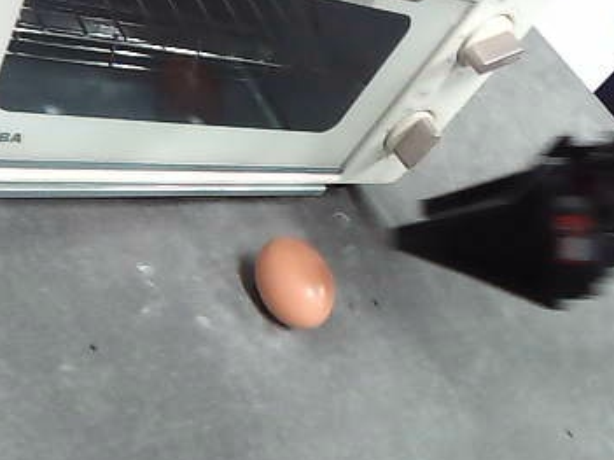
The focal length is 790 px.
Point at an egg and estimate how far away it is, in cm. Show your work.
Position in the image: (296, 284)
Endpoints: (273, 241), (316, 327)
Apparent size = sqrt((316 - 273)^2 + (327 - 241)^2) = 96 px
Physical size: about 5.8 cm
Distance from the camera = focal length * physical size / apparent size = 790 * 5.8 / 96 = 47.7 cm
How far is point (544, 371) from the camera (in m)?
0.59
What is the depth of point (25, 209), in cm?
43.1
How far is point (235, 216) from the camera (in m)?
0.52
